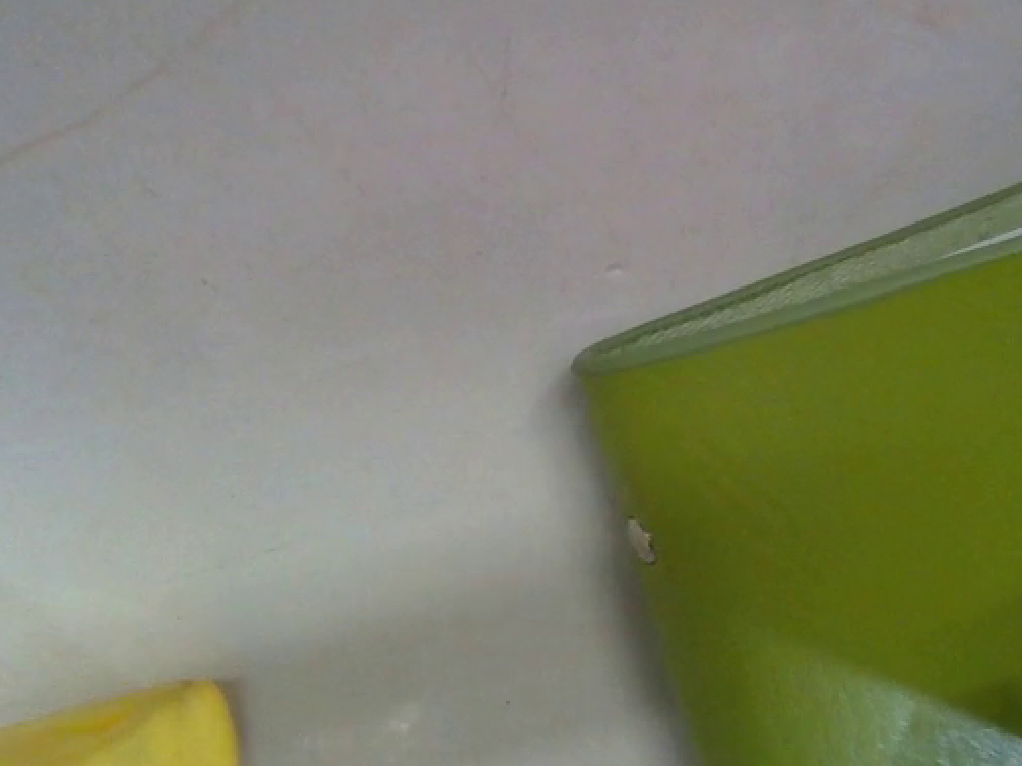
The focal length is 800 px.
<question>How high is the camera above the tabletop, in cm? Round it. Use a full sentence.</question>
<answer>The lens's height over the tabletop is 10 cm.</answer>
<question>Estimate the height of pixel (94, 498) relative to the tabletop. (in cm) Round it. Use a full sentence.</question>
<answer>Measured up from the tabletop, pixel (94, 498) is at 0 cm.</answer>
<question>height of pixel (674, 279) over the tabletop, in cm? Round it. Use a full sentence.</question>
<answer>Pixel (674, 279) is 0 cm above the tabletop.</answer>
